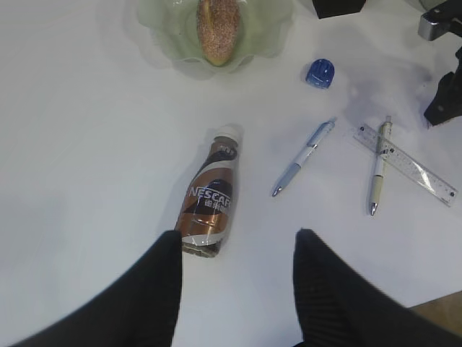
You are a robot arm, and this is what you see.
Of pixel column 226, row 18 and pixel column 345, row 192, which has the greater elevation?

pixel column 226, row 18

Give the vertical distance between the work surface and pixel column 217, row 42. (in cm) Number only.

4.8

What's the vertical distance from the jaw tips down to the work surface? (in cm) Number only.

33.3

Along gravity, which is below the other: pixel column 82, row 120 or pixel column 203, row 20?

pixel column 82, row 120

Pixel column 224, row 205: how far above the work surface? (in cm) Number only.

4.9

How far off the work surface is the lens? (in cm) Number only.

45.7

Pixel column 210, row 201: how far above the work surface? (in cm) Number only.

5.7

